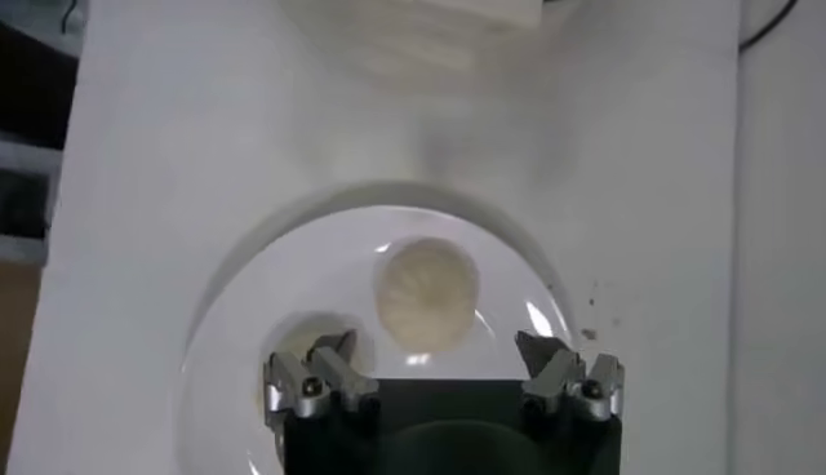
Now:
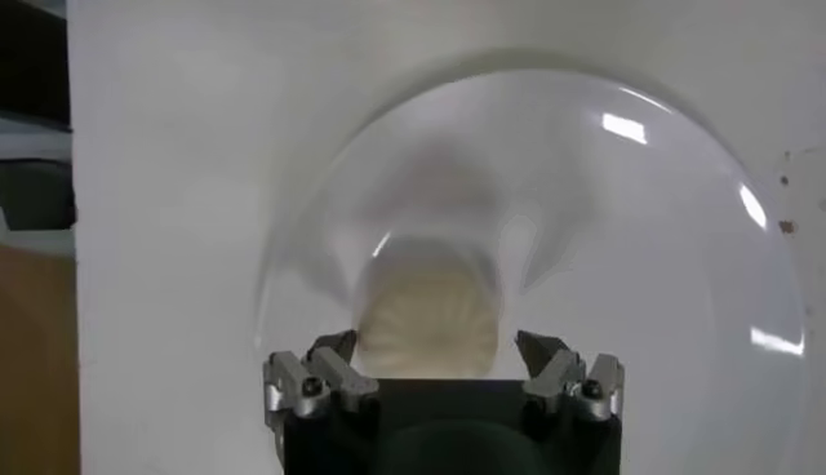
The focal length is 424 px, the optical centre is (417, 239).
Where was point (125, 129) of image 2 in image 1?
[95, 198]
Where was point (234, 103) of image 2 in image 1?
[188, 191]
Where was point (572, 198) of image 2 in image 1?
[436, 296]
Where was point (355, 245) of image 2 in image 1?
[267, 313]
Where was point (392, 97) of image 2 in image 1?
[313, 203]
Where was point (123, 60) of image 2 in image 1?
[104, 145]
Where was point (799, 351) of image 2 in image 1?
hidden
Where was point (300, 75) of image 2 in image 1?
[244, 177]
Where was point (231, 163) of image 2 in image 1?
[178, 236]
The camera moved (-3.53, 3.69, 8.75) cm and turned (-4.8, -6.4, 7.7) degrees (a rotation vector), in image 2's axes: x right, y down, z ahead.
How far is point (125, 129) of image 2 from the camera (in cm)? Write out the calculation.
In image 1: (95, 198)
Lens distortion: small
With the camera's turn undone = (95, 198) rotated by (4.8, 6.4, -7.7) degrees = (157, 204)
Disparity in y = 204 - 129 = 75 px
Pixels from centre = 204 - 239 = -35 px
Depth = (focal length * move down - pixels from centre * move ahead) / disparity = (424 * 3.69 - (-35) * 8.75) / 75 = (1564.56 - (-306.25)) / 75 = 1870.81 / 75 = 24.9 cm
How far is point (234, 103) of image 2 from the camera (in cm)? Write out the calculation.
In image 1: (188, 191)
Lens distortion: small
With the camera's turn undone = (188, 191) rotated by (4.8, 6.4, -7.7) degrees = (238, 185)
Disparity in y = 185 - 103 = 82 px
Pixels from centre = 185 - 239 = -54 px
Depth = (focal length * move down - pixels from centre * move ahead) / disparity = (424 * 3.69 - (-54) * 8.75) / 82 = (1564.56 - (-472.5)) / 82 = 2037.06 / 82 = 24.8 cm
